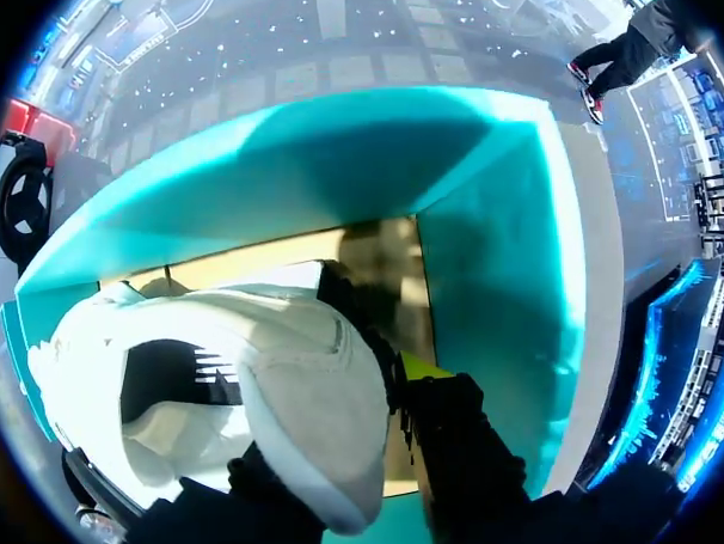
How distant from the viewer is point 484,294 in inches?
3.63

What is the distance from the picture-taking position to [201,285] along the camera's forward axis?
0.175 metres

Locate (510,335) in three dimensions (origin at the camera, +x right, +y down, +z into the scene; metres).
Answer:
(0.051, 0.023, 0.075)

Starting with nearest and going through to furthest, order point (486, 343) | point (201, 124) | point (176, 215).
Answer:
1. point (176, 215)
2. point (486, 343)
3. point (201, 124)

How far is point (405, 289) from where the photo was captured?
7.01 inches

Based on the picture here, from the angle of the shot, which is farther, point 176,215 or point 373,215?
point 373,215

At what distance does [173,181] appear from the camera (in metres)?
0.043

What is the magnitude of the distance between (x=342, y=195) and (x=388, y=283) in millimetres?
97

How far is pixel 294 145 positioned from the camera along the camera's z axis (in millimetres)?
44

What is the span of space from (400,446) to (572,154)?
34.2cm

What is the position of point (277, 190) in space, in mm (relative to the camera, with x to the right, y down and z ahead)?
(-26, -24, 71)

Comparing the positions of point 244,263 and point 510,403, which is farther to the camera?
point 244,263

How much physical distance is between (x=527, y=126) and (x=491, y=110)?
0.45 inches

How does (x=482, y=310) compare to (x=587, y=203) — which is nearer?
(x=482, y=310)

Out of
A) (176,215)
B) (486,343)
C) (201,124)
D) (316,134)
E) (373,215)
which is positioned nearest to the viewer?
(316,134)

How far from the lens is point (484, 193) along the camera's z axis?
0.077m

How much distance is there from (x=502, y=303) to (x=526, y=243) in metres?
0.027

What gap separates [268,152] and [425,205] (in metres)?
0.108

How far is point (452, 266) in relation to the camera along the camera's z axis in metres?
0.125

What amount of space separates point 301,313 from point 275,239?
0.095 meters

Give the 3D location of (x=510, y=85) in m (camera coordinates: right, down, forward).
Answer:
(0.152, -0.193, 0.175)

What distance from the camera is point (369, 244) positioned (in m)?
0.175

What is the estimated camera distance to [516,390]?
71 mm
